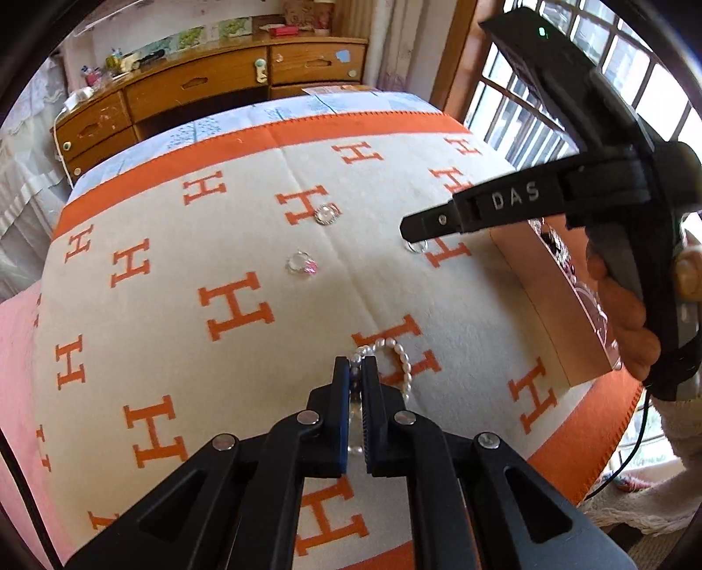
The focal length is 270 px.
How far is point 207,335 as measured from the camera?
0.162 meters

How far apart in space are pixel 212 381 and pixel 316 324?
0.079m

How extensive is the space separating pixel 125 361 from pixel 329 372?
0.152m

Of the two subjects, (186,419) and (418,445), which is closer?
(418,445)

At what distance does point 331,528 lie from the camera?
4.46 inches

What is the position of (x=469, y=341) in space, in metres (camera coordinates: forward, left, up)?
(0.180, -0.087, -0.032)

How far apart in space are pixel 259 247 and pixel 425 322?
0.449 ft

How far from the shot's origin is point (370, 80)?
0.751 metres

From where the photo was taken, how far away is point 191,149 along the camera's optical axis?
266 mm

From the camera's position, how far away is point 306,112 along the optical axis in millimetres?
331

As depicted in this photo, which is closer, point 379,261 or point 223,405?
point 223,405

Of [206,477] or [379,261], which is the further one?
[379,261]

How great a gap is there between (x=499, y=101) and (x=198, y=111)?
3.290 ft

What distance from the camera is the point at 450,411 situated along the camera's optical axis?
0.154 meters

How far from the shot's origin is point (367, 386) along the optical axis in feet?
0.308

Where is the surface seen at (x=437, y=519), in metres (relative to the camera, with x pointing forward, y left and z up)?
(0.037, -0.017, -0.043)

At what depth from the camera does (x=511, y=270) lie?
218 mm
